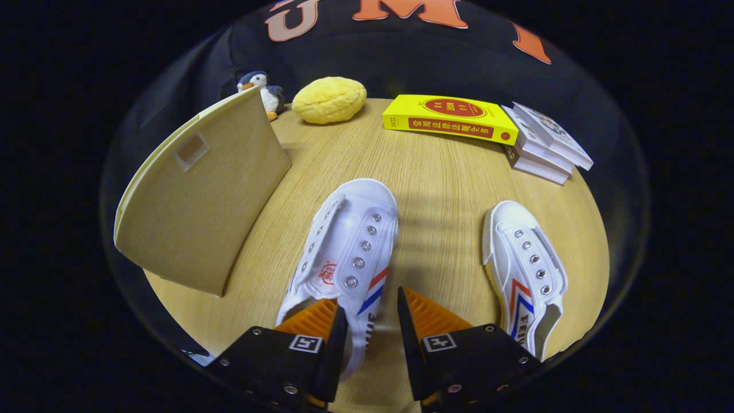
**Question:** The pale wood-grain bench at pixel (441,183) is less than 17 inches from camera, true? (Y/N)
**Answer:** Y

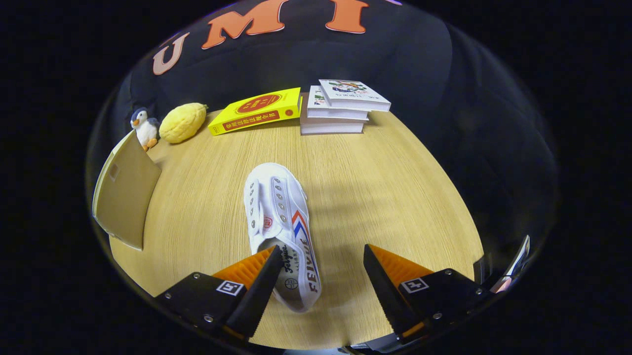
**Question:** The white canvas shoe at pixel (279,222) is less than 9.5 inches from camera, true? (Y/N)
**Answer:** Y

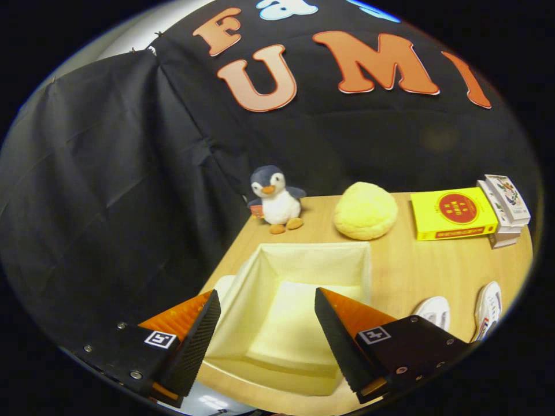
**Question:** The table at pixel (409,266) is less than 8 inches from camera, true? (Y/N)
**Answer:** N

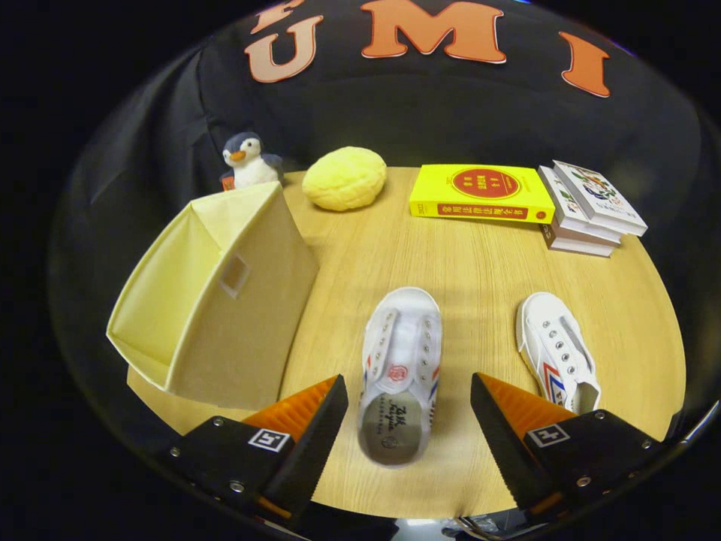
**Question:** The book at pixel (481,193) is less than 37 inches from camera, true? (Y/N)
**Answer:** Y

